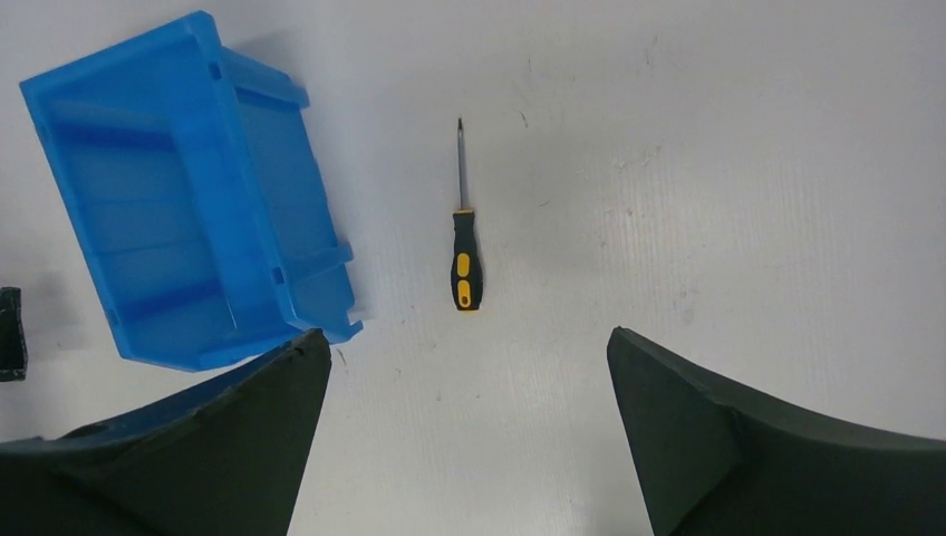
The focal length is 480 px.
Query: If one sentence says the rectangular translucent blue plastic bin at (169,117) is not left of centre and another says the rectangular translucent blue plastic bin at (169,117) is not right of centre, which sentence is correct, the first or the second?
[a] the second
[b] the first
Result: a
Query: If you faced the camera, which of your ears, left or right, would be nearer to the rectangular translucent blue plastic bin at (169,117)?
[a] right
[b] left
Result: a
